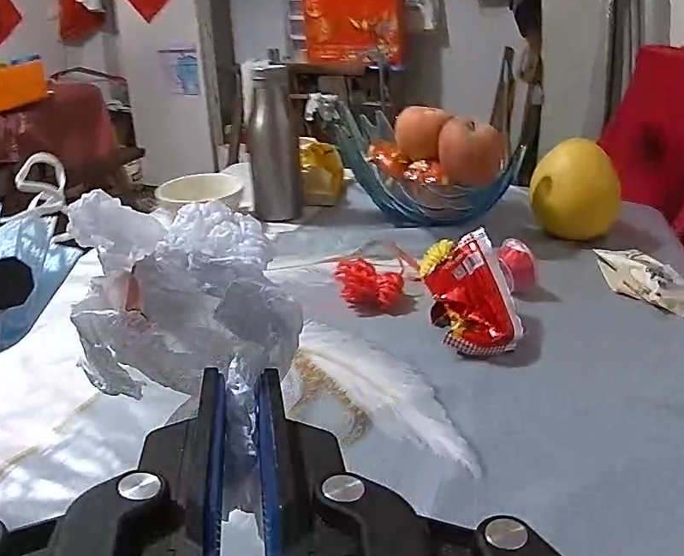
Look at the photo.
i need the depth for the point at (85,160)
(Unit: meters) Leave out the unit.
1.868
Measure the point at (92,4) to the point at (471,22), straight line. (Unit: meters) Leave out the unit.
2.088
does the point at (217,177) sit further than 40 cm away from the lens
Yes
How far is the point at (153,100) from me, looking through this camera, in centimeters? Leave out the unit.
262.5
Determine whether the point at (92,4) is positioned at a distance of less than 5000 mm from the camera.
Yes
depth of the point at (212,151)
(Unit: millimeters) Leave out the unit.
2659
